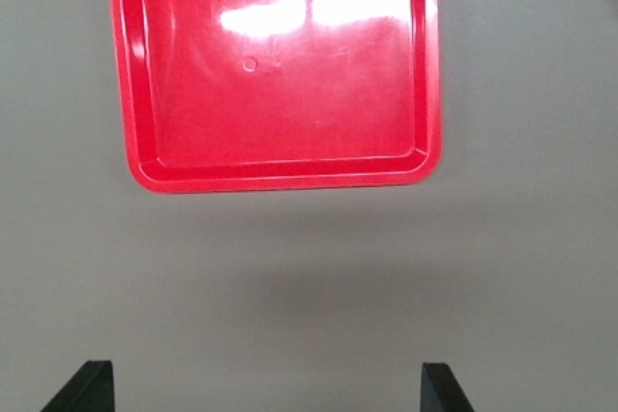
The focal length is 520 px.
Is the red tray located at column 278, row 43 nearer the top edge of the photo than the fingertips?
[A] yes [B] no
[A]
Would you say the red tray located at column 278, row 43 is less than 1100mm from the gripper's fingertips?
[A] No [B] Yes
[B]
